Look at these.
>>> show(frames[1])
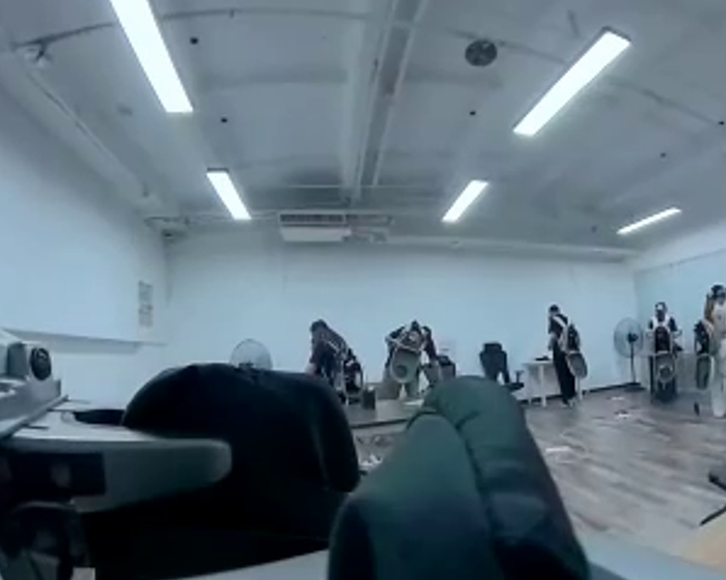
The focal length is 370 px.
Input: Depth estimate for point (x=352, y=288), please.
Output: 5.85 m
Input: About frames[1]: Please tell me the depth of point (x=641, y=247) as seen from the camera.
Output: 5.37 m
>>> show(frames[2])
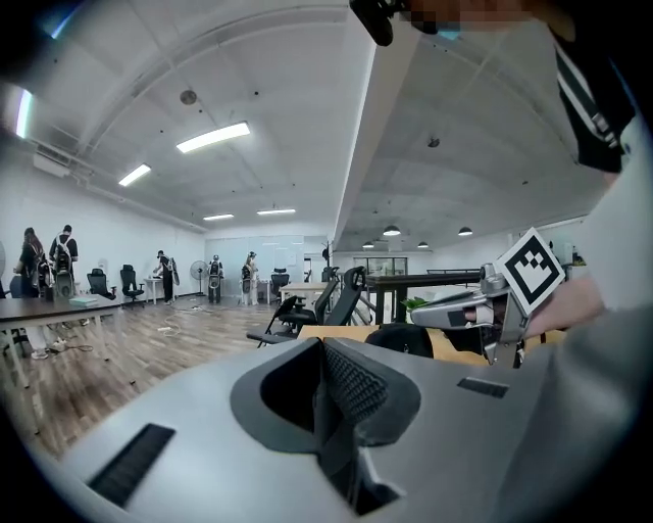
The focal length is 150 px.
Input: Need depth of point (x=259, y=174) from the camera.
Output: 3.81 m
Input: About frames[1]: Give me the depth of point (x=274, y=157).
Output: 4.55 m
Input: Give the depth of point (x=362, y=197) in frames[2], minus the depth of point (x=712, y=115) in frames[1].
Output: 2.12 m
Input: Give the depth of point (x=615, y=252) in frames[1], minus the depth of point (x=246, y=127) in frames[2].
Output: 4.02 m
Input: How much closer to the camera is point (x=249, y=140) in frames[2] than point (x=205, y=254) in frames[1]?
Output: 3.35 m
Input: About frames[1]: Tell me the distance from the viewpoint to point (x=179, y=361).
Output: 5.56 m
